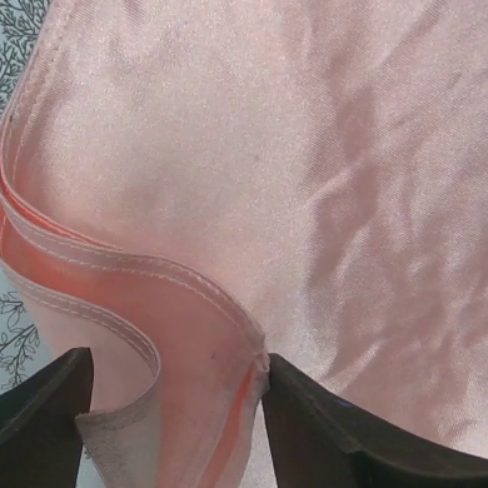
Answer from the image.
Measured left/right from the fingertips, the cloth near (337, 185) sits 0.051 meters to the right.
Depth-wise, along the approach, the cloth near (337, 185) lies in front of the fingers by 0.046 meters.
